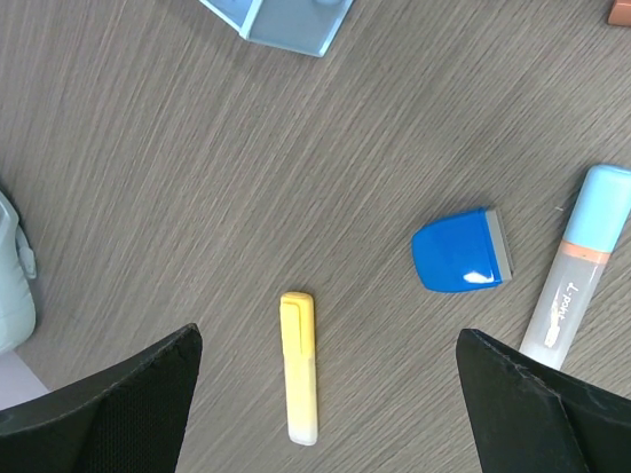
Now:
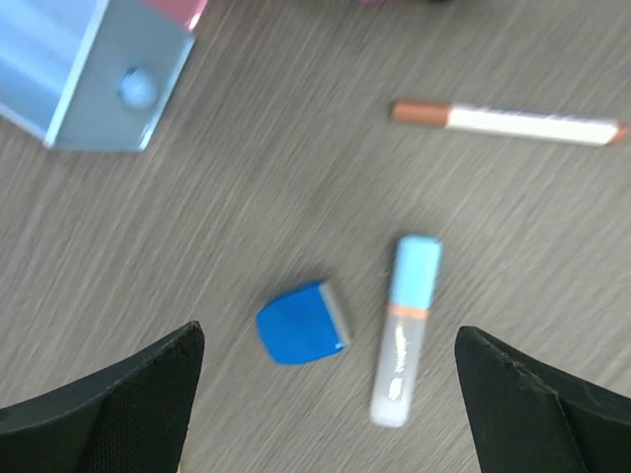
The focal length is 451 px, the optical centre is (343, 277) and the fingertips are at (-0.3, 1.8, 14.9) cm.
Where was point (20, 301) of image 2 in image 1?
[199, 199]
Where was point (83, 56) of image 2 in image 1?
out of view
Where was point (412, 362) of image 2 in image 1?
[577, 311]
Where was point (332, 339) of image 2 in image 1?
[489, 272]
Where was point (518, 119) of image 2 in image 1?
out of view
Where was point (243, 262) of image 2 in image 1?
[405, 181]
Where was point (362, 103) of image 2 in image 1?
[571, 2]
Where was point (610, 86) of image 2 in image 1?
out of view
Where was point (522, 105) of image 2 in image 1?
out of view
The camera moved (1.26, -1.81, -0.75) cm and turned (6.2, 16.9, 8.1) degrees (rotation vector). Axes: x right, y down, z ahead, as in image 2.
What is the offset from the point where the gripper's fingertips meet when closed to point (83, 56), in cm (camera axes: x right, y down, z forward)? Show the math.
Match in image 1: out of view, so can't triangulate
Depth by eye ≈ 18.7 cm
Right of the camera ≈ -11.0 cm
Down from the camera ≈ -9.3 cm
Offset = (right, down, depth) - fingertips = (-11.0, -9.3, 18.7) - (-0.3, 1.8, 14.9) = (-10.7, -11.1, 3.8) cm
Is that point where the fingertips would close? no
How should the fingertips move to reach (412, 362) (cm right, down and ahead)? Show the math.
Match in image 1: (577, 311)
Lens distortion: small
With the camera's turn undone = (577, 311) rotated by (-6.2, -16.9, -8.1) degrees = (434, 333)
Shift in y = 333 - 362 = -29 px
Pixels from centre = 333 - 277 = 56 px
Depth = (focal length * move down - pixels from centre * move ahead) / shift = (451 * (-1.81) - 56 * (-0.75)) / (-29) = (-816.31 - (-42)) / (-29) = -774.31 / (-29) = 26.7 cm
Right of the camera = (x - centre x) * depth / focal length = (412 - 343) * 26.7 / 451 = 4.1 cm
Down from the camera = (y - centre y) * depth / focal length = (362 - 277) * 26.7 / 451 = 5.0 cm
Offset = (right, down, depth) - fingertips = (4.1, 5.0, 26.7) - (-0.3, 1.8, 14.9) = (4.4, 3.2, 11.8) cm
Is that point where the fingertips would close? no
